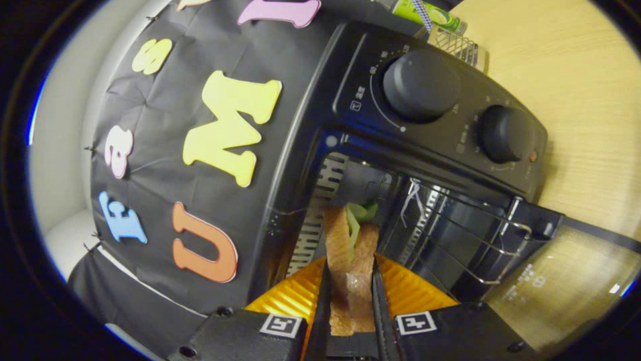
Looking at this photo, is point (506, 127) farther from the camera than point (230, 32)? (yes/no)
no
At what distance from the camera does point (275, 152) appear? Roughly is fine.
24 inches
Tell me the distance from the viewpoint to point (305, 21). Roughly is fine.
21 inches
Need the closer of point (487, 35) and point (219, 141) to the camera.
point (487, 35)
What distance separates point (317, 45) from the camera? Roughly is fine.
22 inches
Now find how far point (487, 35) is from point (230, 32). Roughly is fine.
32 inches
